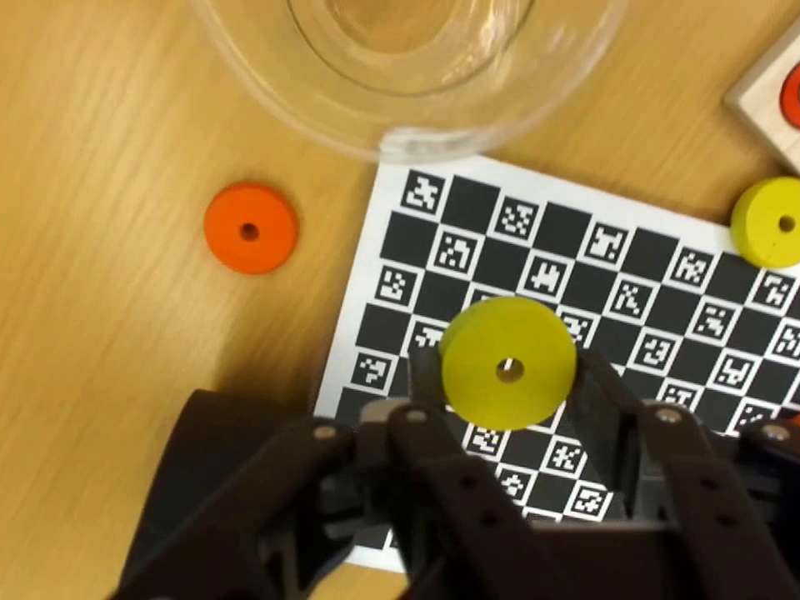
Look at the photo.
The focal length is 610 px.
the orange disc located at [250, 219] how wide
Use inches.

1.4

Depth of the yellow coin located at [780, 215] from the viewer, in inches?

9.7

